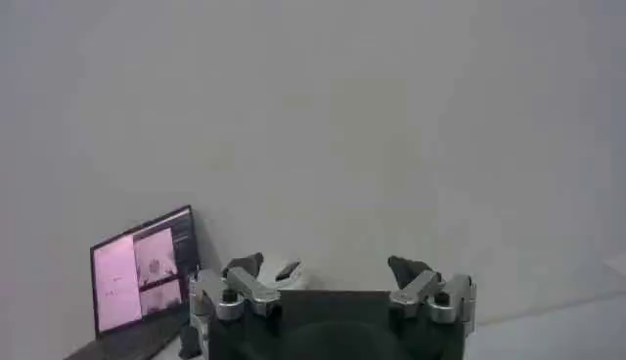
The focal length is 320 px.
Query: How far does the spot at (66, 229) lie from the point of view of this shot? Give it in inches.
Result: 39.2in
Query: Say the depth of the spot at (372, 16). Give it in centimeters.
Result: 65.5cm
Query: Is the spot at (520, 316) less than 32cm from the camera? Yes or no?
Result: no
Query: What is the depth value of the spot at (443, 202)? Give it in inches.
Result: 25.6in
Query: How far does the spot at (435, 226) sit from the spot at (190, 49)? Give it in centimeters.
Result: 71.1cm
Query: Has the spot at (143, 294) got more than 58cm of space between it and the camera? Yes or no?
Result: yes
